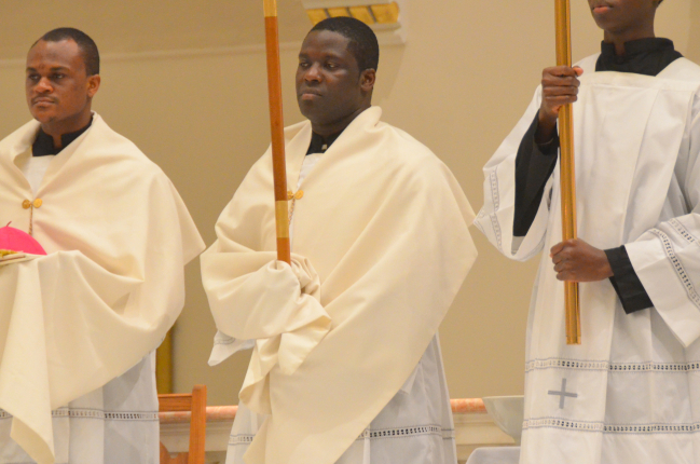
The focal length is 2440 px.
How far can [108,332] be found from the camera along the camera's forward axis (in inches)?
305

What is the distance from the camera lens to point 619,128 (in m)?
6.72

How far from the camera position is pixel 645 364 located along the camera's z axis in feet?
20.6

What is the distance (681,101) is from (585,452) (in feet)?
3.58

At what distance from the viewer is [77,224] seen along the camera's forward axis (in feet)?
26.8

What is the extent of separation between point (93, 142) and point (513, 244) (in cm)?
210

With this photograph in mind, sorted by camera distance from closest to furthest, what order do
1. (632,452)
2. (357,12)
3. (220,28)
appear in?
(632,452) → (357,12) → (220,28)

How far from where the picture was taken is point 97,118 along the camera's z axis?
28.9ft

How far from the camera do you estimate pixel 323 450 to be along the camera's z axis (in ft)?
22.1

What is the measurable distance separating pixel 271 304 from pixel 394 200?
0.64 meters

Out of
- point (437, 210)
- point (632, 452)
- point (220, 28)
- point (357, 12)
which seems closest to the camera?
point (632, 452)

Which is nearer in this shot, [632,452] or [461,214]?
[632,452]

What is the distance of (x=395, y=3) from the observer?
13.9m

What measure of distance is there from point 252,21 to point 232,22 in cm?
16

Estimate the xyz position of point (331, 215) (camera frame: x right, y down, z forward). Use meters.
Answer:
(-0.06, -0.05, 7.34)

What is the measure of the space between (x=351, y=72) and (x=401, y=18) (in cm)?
663

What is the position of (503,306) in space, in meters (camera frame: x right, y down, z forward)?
(0.89, 0.44, 14.24)

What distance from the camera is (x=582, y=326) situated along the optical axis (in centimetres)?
643

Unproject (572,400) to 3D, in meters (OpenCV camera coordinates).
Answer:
(0.57, 0.44, 6.31)

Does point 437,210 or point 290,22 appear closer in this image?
point 437,210

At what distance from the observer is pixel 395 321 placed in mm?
6921

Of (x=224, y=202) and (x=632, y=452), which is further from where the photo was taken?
(x=224, y=202)

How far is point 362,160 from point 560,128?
111cm
